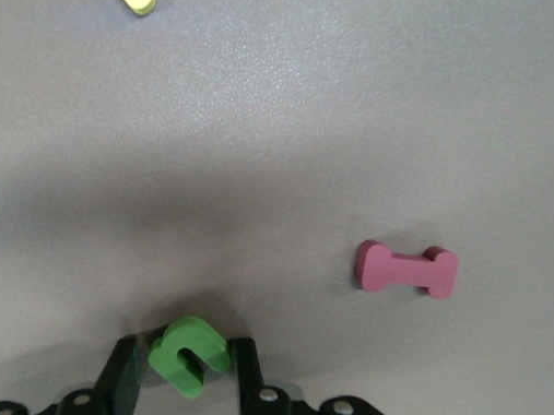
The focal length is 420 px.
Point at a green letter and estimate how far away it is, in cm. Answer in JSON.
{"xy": [189, 332], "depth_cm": 14.5}
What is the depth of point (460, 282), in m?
0.151
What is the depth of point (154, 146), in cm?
14.2
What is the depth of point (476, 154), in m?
0.143
